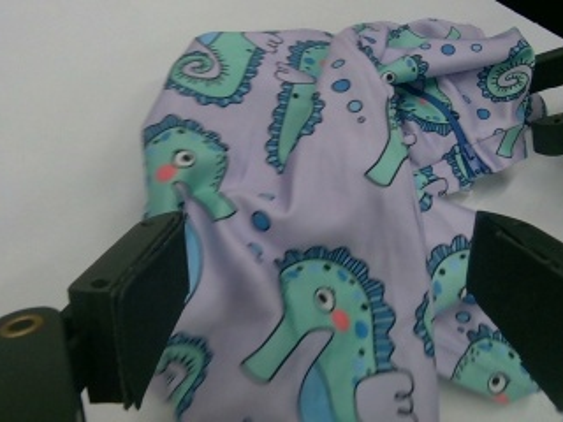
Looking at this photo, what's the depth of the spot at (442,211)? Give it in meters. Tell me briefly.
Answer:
Somewhere near 0.206 meters.
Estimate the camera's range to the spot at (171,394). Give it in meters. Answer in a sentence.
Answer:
It's roughly 0.138 meters from the lens.
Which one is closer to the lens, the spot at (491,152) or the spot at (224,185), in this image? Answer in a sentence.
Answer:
That's the spot at (224,185).
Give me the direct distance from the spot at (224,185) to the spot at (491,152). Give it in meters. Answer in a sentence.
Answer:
It comes to 0.165 meters.
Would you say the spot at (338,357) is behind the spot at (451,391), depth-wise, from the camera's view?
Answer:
no
